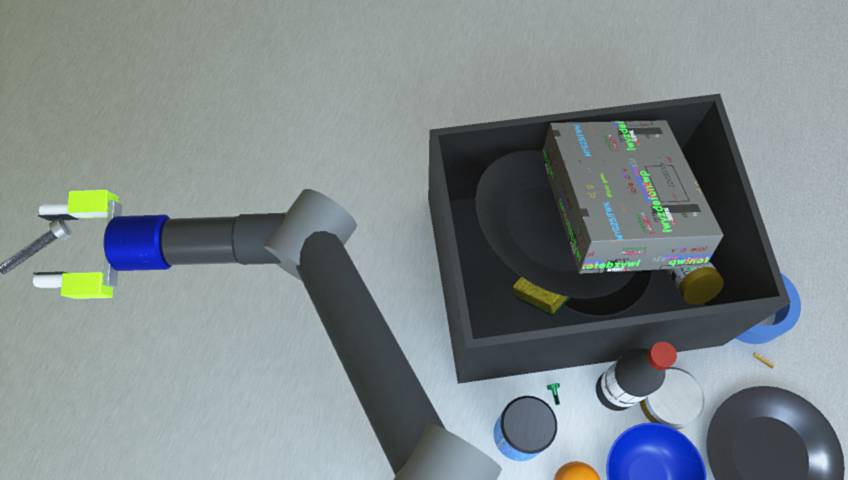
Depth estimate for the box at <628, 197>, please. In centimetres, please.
91.0 cm from the camera.
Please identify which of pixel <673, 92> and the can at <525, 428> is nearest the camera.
The can at <525, 428> is in front.
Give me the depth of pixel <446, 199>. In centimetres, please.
Close to 95.8 cm.
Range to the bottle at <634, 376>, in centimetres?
Approximately 93.2 cm.
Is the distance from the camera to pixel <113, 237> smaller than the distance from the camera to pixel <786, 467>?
yes
